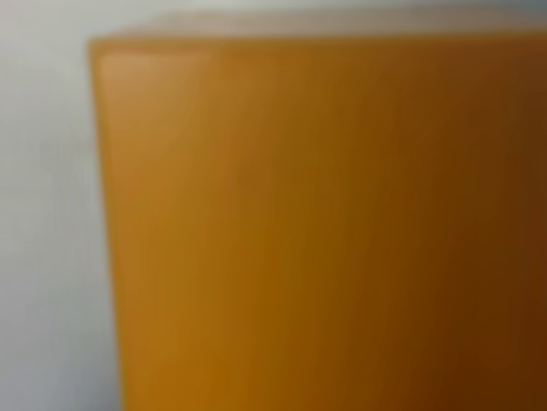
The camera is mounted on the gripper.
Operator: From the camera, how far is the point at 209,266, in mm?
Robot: About 74 mm.
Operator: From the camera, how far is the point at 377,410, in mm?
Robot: About 78 mm.
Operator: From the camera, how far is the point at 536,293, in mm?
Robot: About 75 mm.
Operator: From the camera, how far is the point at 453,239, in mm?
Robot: About 73 mm.
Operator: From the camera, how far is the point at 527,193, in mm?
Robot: About 72 mm.
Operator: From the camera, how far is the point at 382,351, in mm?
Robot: About 76 mm.
